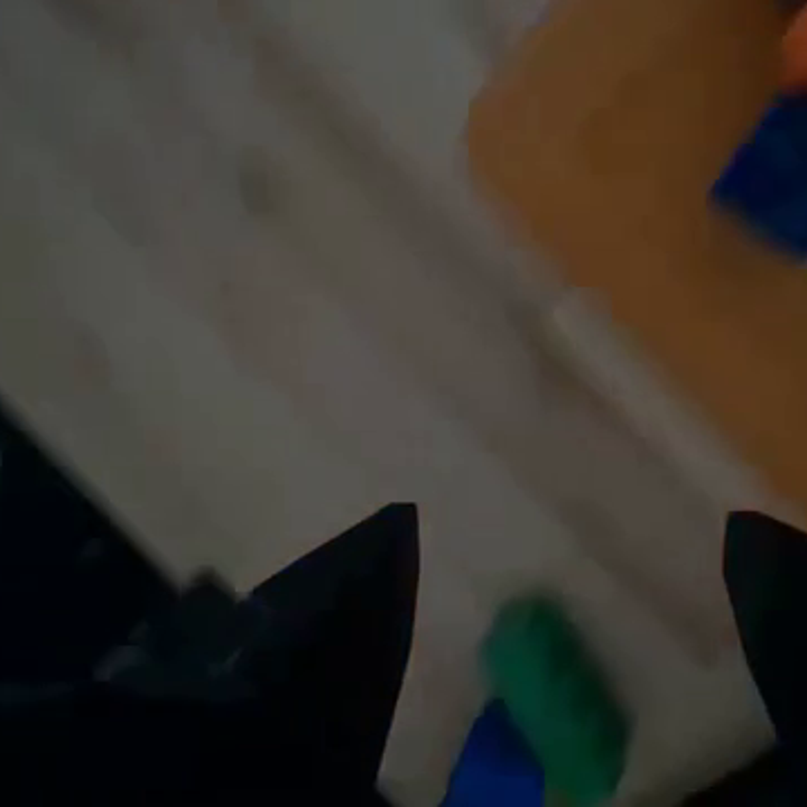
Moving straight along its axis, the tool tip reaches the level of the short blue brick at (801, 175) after 0.09 meters.
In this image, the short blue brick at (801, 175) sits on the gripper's right.
